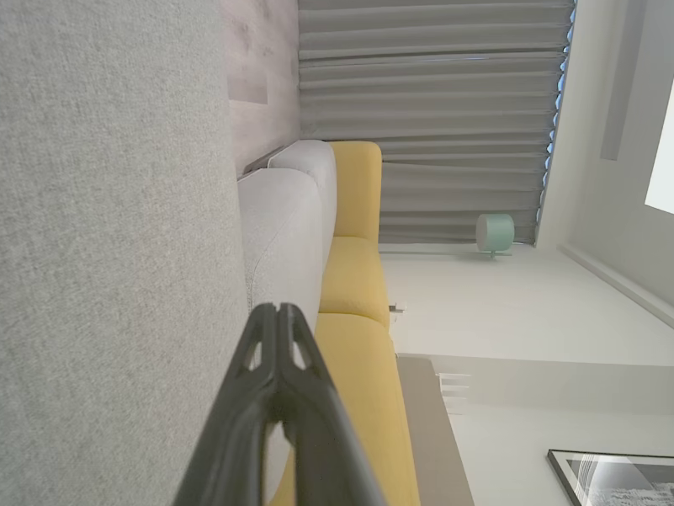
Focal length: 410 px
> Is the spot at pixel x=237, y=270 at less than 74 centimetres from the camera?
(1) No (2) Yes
2
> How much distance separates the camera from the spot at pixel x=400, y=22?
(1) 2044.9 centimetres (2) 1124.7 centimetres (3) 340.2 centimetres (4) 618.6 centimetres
3
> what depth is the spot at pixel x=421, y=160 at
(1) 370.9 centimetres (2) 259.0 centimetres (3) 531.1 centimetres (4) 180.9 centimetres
1
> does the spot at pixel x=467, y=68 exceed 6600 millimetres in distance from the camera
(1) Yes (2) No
2
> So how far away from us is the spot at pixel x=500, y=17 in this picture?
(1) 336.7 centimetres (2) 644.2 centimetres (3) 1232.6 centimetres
1
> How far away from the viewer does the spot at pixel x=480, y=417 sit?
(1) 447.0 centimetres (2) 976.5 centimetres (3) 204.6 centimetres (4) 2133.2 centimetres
3
